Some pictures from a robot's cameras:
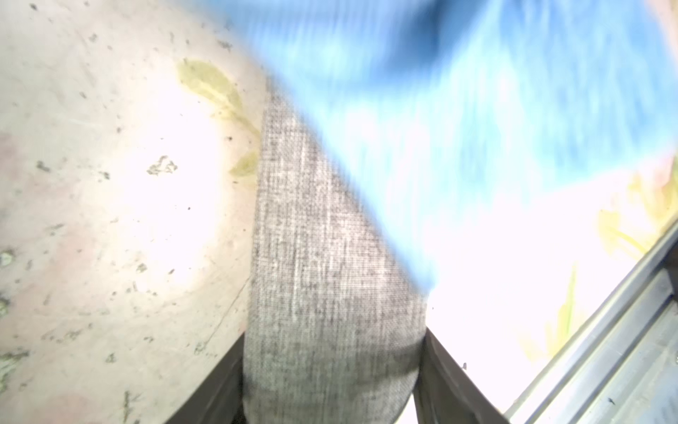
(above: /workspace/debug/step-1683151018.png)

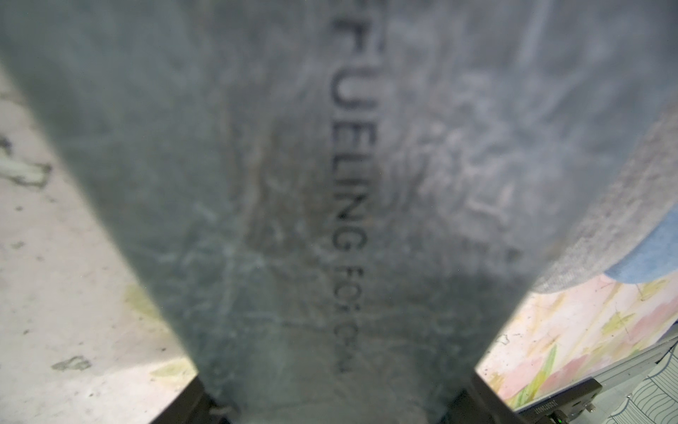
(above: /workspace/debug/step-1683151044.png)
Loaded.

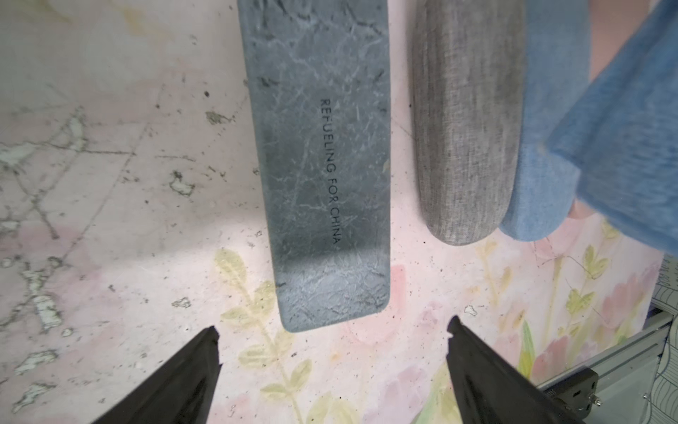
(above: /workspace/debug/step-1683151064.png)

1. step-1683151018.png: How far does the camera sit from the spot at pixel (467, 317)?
0.131m
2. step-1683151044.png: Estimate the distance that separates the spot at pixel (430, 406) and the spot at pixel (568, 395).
0.363m
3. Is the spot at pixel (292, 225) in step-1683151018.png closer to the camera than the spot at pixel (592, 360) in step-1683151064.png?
yes
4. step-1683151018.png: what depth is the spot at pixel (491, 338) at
0.137m
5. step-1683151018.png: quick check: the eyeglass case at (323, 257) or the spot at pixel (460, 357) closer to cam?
the eyeglass case at (323, 257)
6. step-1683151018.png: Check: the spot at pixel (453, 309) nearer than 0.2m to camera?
yes
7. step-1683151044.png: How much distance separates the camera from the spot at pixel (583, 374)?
0.279m
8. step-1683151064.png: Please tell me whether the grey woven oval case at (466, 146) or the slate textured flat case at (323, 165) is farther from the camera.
the grey woven oval case
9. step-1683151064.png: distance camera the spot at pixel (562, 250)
0.248m
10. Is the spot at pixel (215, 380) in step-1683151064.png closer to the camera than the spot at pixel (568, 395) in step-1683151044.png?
yes
